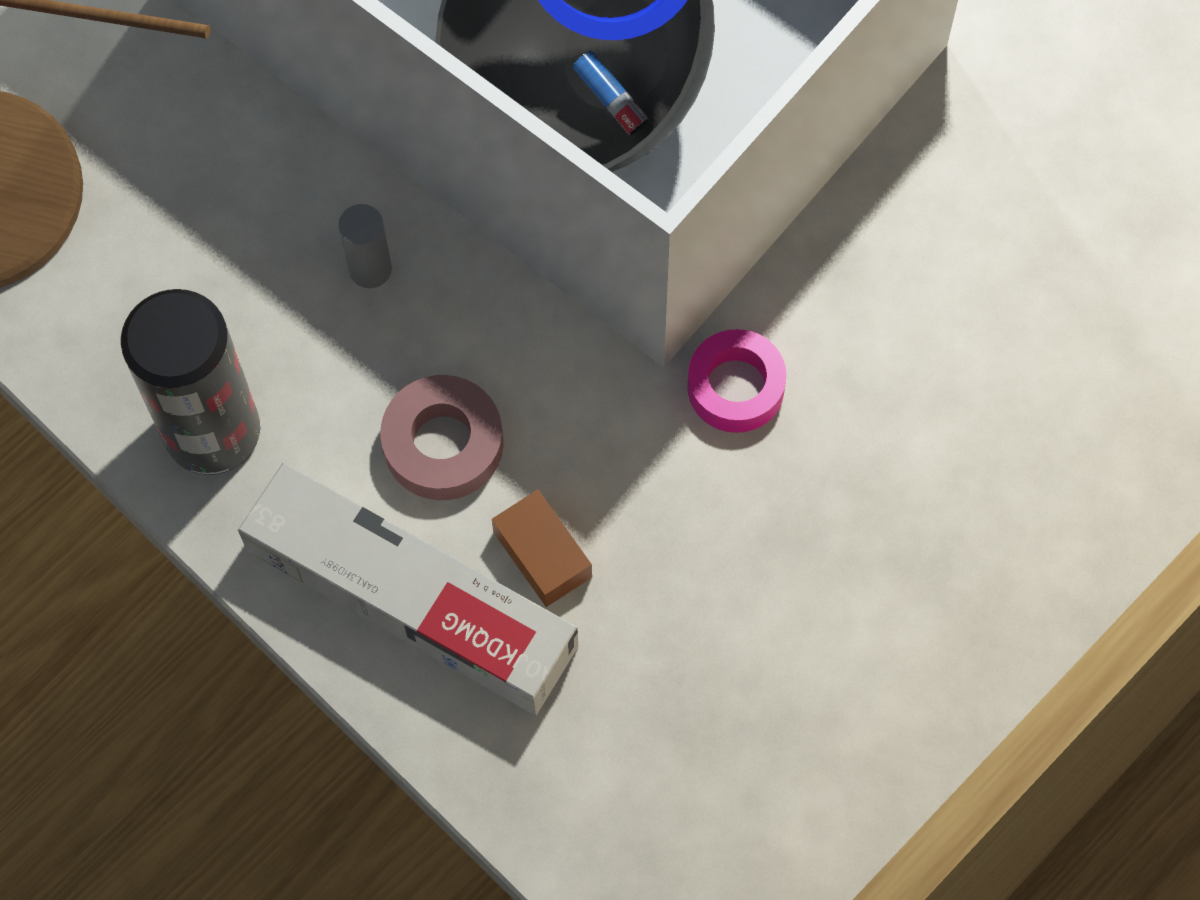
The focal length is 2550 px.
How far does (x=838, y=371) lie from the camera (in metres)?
1.400

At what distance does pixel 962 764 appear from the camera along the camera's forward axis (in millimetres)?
1322

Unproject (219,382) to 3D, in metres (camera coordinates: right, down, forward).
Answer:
(-0.191, -0.034, 1.279)

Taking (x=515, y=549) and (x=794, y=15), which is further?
(x=794, y=15)

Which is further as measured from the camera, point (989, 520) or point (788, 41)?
point (788, 41)

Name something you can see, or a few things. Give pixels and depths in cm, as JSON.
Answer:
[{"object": "battery", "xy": [610, 92], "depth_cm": 140.2}]

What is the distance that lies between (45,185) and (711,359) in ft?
1.267

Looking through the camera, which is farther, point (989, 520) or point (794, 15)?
point (794, 15)

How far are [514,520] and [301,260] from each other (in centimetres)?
20.4

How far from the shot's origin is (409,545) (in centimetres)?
132.7

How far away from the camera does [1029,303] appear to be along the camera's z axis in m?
1.413

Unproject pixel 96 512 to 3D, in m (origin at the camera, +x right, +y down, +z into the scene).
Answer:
(-0.426, 0.053, 2.159)

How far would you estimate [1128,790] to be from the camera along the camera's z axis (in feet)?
6.788

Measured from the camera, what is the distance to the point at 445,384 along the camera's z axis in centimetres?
137.8

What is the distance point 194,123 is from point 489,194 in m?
0.196

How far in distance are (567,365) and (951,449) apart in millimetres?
214

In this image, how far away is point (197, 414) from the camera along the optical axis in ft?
4.251

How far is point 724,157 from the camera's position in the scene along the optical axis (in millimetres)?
1256
